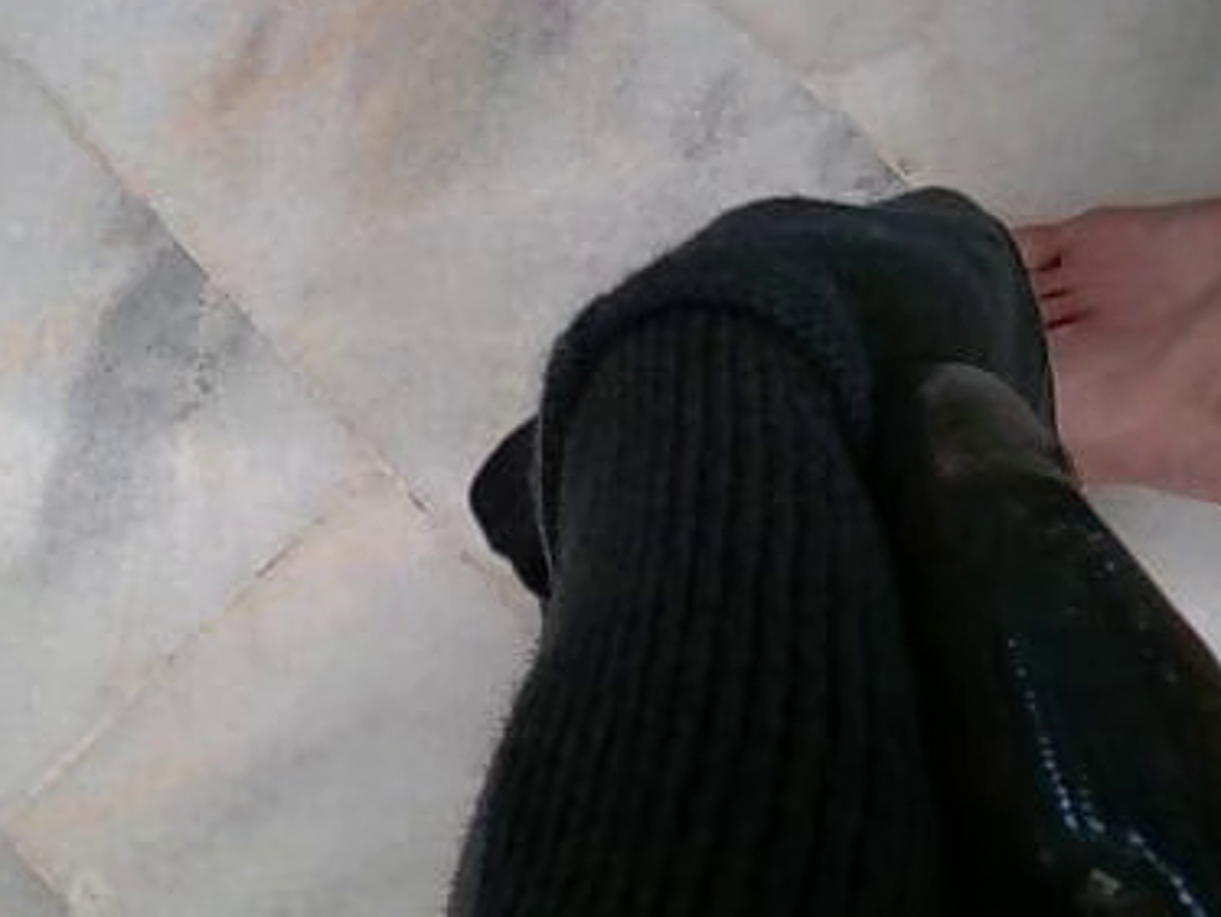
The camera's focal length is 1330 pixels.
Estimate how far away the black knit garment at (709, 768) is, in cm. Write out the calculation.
True size ≈ 2.1 cm
Edge pixels: (494, 768), (922, 768)
Apparent size = 922 - 494 = 428 px
Depth = focal length × true size / apparent size = 1330 × 2.1 / 428 = 6.5 cm
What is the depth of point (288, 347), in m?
0.71
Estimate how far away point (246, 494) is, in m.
0.70
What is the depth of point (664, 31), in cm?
74.5
